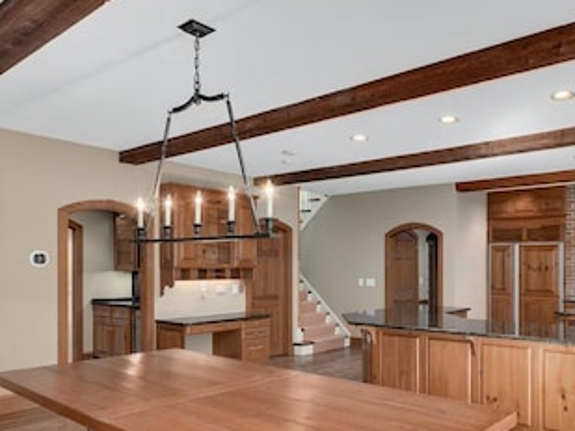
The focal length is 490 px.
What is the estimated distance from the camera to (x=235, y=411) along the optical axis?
2.05 meters

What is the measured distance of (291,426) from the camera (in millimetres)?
1810

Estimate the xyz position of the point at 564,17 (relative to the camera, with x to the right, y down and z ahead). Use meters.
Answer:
(1.38, -0.97, 2.37)

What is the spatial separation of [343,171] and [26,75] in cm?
346

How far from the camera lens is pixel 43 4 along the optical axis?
8.15 feet

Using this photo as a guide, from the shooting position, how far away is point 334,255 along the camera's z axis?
28.1ft

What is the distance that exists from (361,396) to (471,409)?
0.52 metres

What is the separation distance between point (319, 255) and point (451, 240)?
271 centimetres

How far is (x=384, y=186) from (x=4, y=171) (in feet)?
15.1

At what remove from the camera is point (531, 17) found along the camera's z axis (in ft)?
7.91

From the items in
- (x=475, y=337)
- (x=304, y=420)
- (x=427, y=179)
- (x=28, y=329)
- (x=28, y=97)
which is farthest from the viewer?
(x=427, y=179)

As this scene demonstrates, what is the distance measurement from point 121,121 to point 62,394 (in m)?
2.75

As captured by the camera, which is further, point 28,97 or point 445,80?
point 28,97

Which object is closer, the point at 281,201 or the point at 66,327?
the point at 66,327

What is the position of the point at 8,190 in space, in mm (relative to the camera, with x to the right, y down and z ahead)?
(-2410, -166, 5109)

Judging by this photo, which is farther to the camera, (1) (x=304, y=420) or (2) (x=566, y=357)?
(2) (x=566, y=357)

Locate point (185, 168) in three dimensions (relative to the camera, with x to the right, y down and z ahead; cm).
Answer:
(-113, -51, 641)

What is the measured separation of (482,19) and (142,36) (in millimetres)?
1770

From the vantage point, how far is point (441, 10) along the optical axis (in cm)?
244

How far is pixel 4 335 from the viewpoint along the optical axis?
495cm

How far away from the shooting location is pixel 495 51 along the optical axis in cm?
274

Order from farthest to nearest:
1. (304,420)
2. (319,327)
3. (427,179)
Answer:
(319,327) → (427,179) → (304,420)

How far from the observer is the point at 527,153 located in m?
4.73
